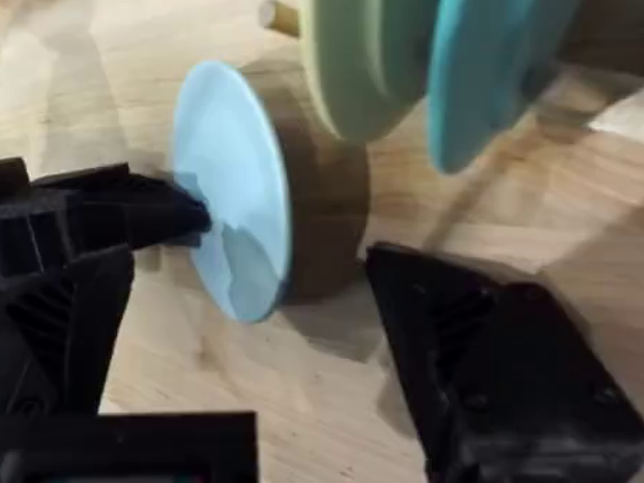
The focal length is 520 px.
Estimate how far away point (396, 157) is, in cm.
20.0
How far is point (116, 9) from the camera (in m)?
0.306
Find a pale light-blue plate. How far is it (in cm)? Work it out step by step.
Pixel: (235, 199)
Edges: (205, 61), (261, 319)
Span in the image = sqrt((261 - 205)**2 + (319 - 61)**2) = 264 px
True span ~ 10.9 cm
Distance = focal length * true span / span in the image = 520 * 10.9 / 264 = 21.5 cm
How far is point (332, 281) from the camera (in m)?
0.225
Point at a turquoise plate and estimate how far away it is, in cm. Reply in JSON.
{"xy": [496, 45], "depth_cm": 8.2}
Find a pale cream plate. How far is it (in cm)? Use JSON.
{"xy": [369, 45], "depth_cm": 10.1}
